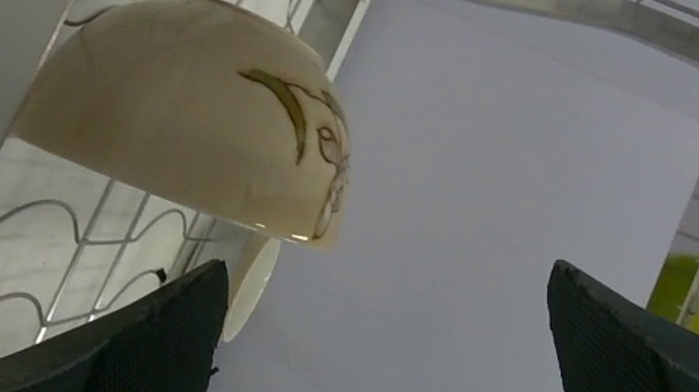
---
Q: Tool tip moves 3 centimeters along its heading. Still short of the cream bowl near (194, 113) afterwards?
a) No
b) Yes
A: b
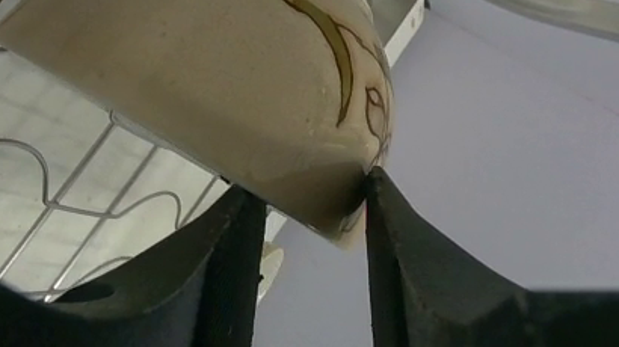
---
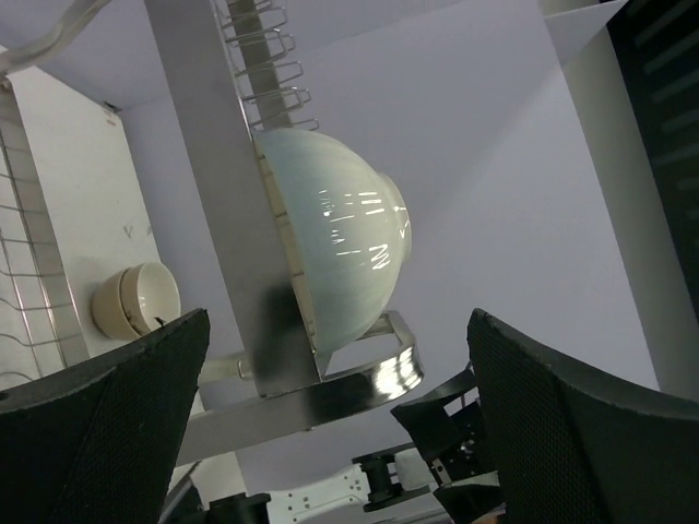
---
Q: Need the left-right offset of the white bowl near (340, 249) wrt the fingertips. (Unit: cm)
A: 0.2 centimeters right
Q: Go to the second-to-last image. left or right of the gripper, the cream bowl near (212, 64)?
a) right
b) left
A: b
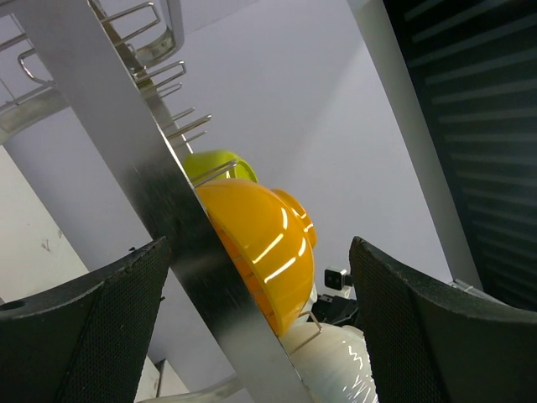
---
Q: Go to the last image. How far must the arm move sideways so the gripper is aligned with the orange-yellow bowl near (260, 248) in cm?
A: 0.1 centimeters right
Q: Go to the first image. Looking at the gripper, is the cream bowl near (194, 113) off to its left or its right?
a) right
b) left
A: b
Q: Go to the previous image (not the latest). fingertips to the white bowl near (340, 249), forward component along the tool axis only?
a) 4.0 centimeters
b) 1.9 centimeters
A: a
